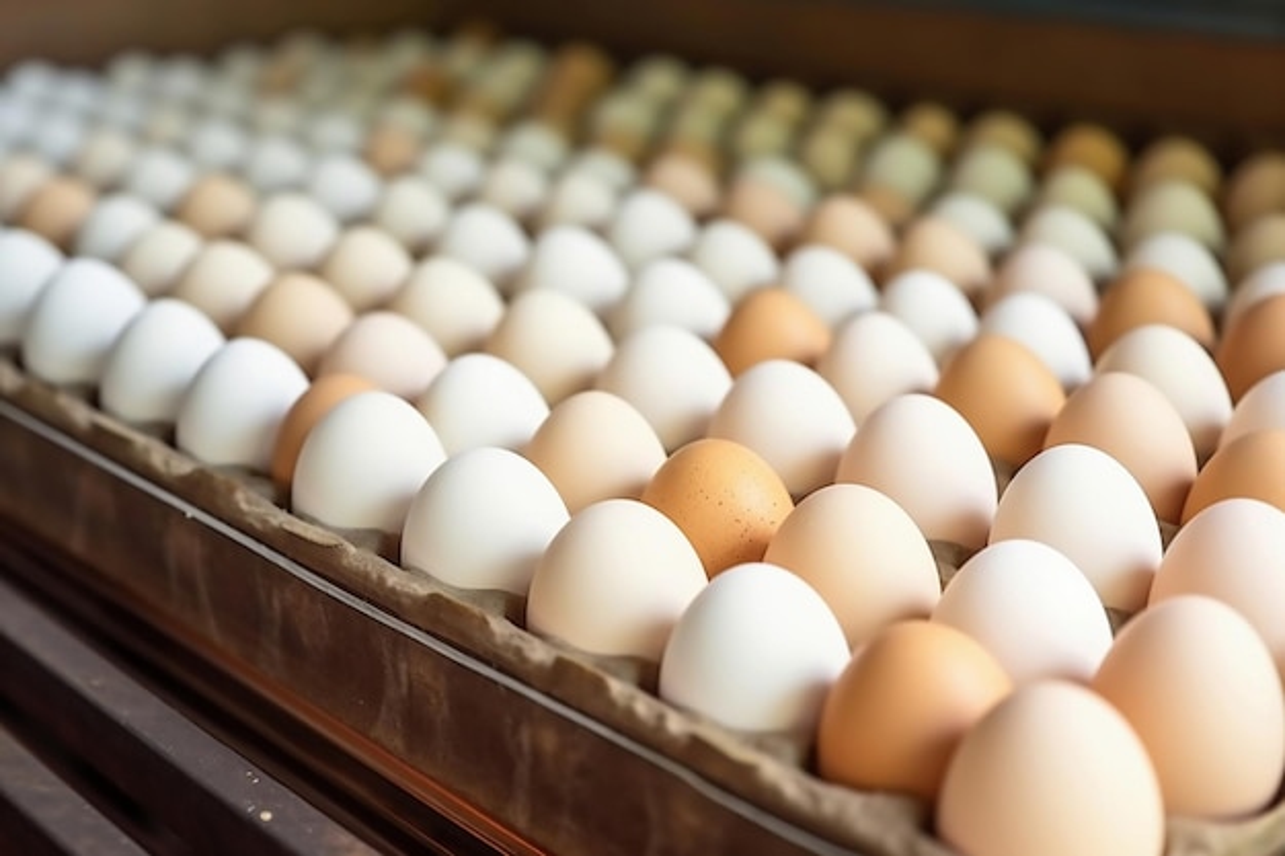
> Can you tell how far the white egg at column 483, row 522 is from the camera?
Roughly 65.1 cm from the viewpoint.
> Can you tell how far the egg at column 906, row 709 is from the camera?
Roughly 55.4 cm from the viewpoint.
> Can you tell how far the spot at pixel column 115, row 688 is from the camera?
Roughly 66.6 cm from the viewpoint.
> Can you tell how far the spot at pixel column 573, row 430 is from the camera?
Roughly 69.7 cm from the viewpoint.
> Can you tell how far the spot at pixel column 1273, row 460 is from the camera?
Roughly 64.9 cm from the viewpoint.
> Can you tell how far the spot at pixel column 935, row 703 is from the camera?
Roughly 55.4 cm from the viewpoint.
